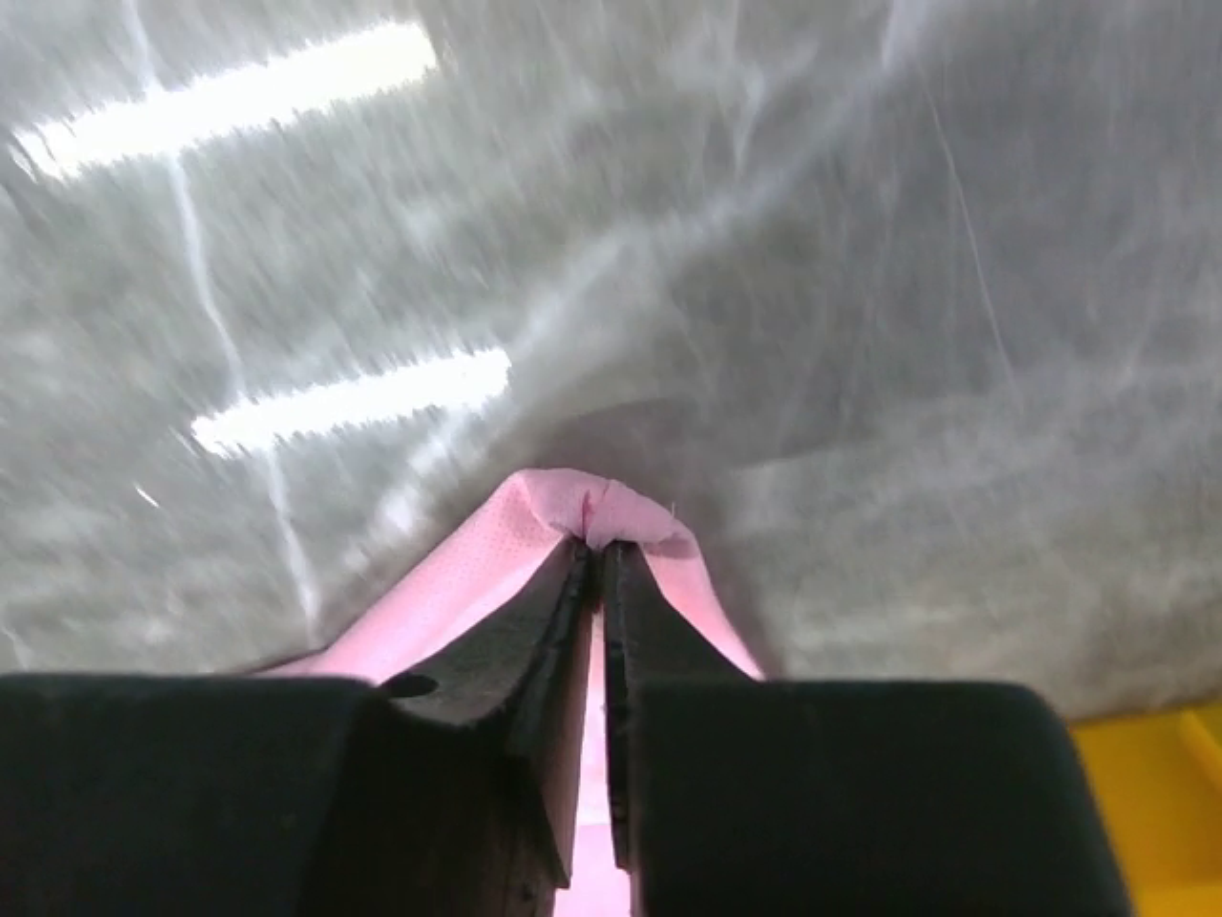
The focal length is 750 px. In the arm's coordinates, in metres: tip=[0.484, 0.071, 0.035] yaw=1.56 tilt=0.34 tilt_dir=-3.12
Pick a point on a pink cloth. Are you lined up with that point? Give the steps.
Pink cloth: at (485, 562)
Spot straight below the gripper: (603, 499)
Gap right in the image ≈ -0.023 m
Gap up in the image ≈ -0.006 m
Image right, in the arm's axes = (cos(yaw), sin(yaw)) = (cos(1.56), sin(1.56)) = (0.011, 1.000)
Image up, in the arm's axes = (-sin(yaw), cos(yaw)) = (-1.000, 0.011)
Move = gap right × image right + gap up × image up = -0.023 × (0.011, 1.000) + (-0.006) × (-1.000, 0.011) = (0.006, -0.023) m
New position = tip + move = (0.484, 0.071) + (0.006, -0.023) = (0.490, 0.048) m
Length of the move = √(0.006² + (-0.023)²) = 0.024 m
Lined up (within 0.02 m)? 0.024 ≥ 0.02, so no
